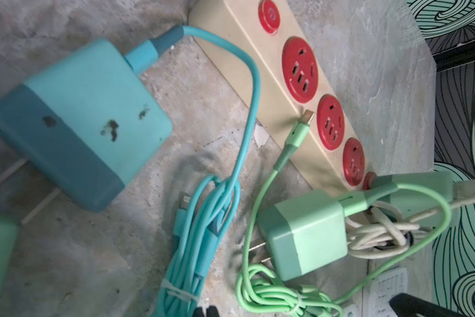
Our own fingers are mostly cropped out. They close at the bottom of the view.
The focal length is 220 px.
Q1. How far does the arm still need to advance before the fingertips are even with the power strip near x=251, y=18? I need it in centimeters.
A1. 7.6cm

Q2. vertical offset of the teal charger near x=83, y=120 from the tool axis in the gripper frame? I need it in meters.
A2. 0.075m up

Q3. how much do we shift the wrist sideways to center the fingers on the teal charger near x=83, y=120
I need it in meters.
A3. 0.039m to the left

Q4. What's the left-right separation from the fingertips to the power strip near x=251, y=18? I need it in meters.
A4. 0.024m to the right

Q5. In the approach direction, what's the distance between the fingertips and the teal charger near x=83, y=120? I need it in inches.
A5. 0.4in

